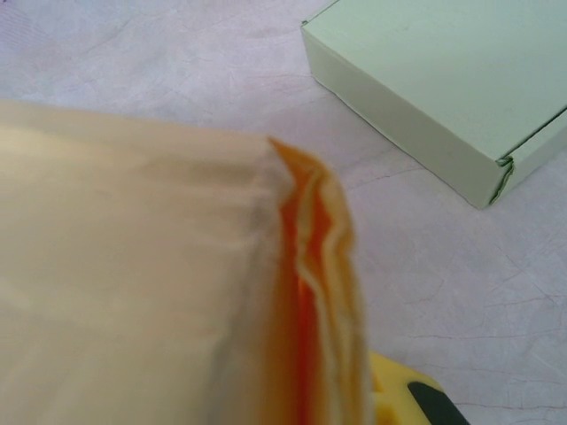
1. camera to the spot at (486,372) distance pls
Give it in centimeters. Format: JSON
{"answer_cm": 14.8}
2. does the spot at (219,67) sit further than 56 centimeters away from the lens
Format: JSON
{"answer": false}
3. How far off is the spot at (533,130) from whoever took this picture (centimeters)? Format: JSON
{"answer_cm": 14.4}
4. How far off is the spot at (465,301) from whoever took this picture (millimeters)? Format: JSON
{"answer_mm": 161}
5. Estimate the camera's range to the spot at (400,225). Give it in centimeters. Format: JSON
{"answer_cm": 18.6}
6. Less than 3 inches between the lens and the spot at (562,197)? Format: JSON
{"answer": false}
